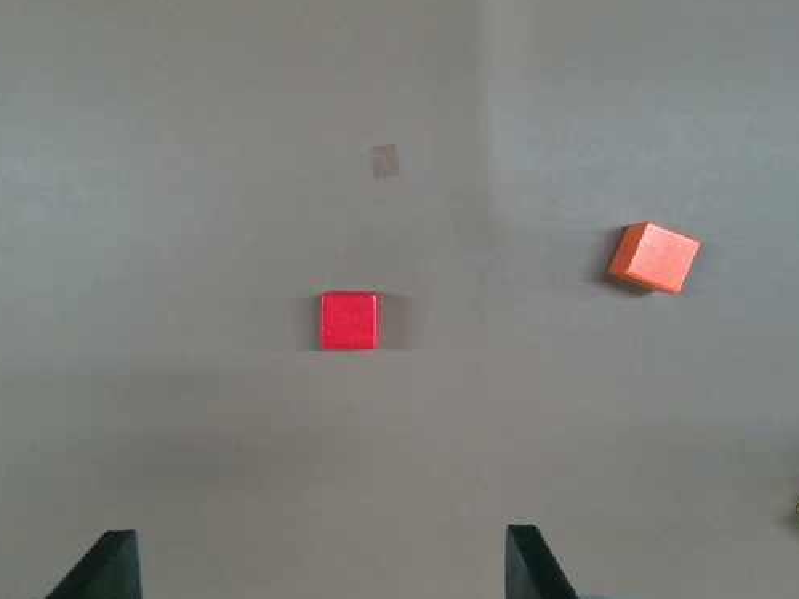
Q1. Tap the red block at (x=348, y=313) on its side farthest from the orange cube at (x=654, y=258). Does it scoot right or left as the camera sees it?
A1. right

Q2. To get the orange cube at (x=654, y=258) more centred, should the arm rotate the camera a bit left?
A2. no

